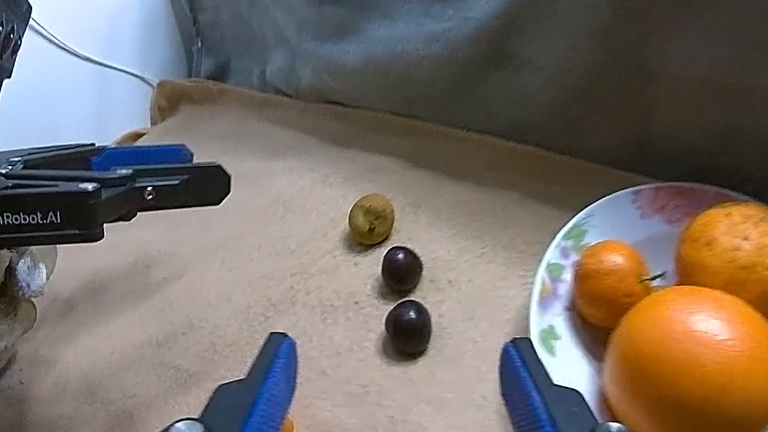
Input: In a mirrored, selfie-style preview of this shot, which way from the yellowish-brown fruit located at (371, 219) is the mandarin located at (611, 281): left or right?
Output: Left.
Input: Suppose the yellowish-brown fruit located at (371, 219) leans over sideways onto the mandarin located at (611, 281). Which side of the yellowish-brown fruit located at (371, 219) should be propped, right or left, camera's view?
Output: Right.
